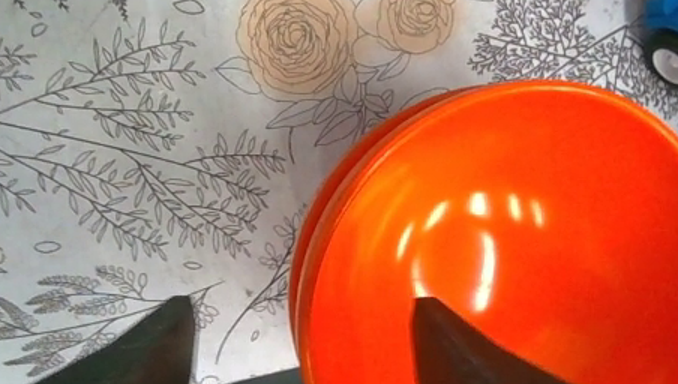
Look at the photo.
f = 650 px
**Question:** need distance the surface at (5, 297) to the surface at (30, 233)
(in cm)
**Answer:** 2.3 centimeters

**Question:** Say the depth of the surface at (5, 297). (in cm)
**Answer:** 20.5 centimeters

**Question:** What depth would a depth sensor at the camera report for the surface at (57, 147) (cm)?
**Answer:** 20.2 centimeters

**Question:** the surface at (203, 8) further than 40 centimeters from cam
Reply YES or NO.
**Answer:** NO

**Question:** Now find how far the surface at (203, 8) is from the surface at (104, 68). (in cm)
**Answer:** 3.7 centimeters

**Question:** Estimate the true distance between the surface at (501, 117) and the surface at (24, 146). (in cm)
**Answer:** 14.4 centimeters

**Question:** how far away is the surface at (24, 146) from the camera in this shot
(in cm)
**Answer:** 20.0 centimeters

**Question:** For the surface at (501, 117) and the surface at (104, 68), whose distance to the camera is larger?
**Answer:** the surface at (104, 68)

